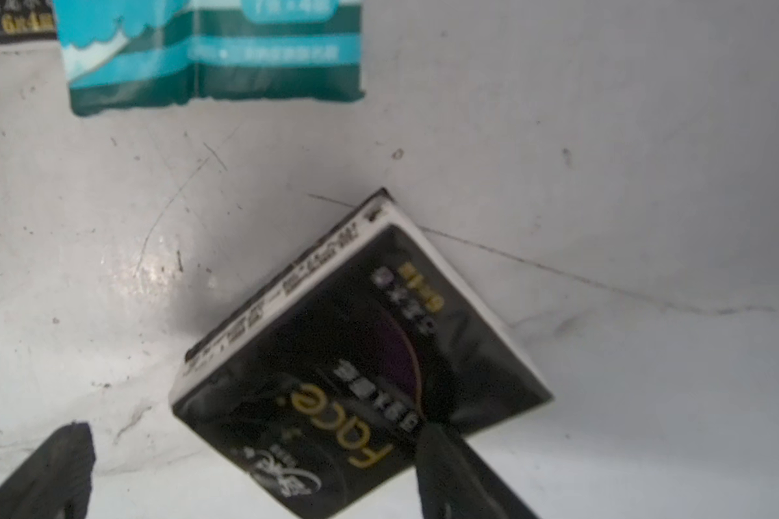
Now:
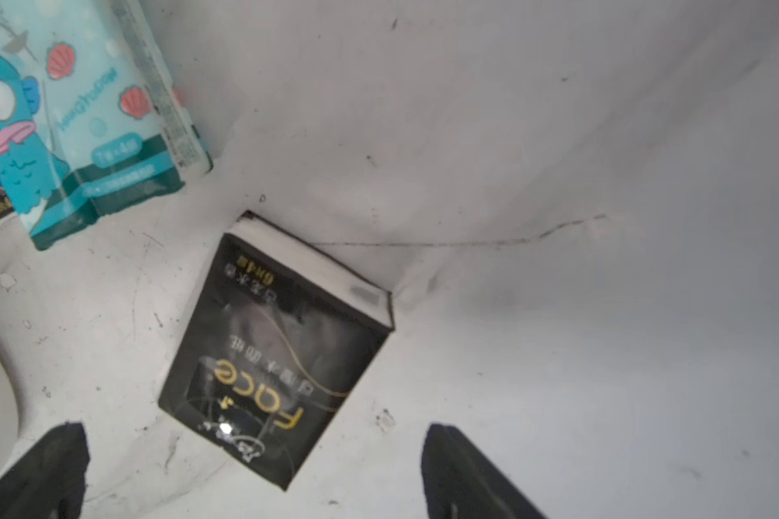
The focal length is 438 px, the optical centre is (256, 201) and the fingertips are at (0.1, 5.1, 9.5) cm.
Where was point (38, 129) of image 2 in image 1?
out of view
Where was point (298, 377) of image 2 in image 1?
[407, 412]
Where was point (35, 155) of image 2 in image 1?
out of view
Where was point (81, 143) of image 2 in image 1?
out of view
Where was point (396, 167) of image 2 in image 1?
[592, 178]
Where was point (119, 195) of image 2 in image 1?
[253, 76]
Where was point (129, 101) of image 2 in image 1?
out of view
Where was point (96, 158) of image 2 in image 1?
[250, 1]
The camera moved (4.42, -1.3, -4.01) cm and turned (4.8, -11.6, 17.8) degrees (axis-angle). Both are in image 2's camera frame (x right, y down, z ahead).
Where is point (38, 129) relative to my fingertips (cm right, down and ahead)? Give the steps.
In image 1: out of view, so can't triangulate
Depth ≈ 10.9 cm
Right of the camera = (x - centre x) · depth / focal length = (38 - 256) · 10.9 / 438 = -5.4 cm
Down from the camera = (y - centre y) · depth / focal length = (129 - 201) · 10.9 / 438 = -1.8 cm
From the fingertips = (right, down, depth) - fingertips = (-5.4, -1.8, 10.9) - (0.1, 5.1, 9.5) = (-5.5, -6.9, 1.4) cm
Between the fingers? no
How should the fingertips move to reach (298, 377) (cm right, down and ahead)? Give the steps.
In image 1: (407, 412)
Lens distortion: small
Without the rotation = (407, 412) rotated by (-4.8, 11.6, -17.8) degrees = (600, 405)
Disparity in x = 600 - 298 = 302 px
Pixels from centre = 600 - 256 = 344 px
Depth = (focal length · move right - pixels from centre · move ahead) / disparity = (438 · 4.42 - 344 · (-4.01)) / 302 = (1935.96 - (-1379.44)) / 302 = 3315.4 / 302 = 11.0 cm
Right of the camera ≈ 1.1 cm
Down from the camera ≈ 4.1 cm
From the fingertips = (right, down, depth) - fingertips = (1.1, 4.1, 11.0) - (0.1, 5.1, 9.5) = (1.0, -1.0, 1.5) cm
Between the fingers? no
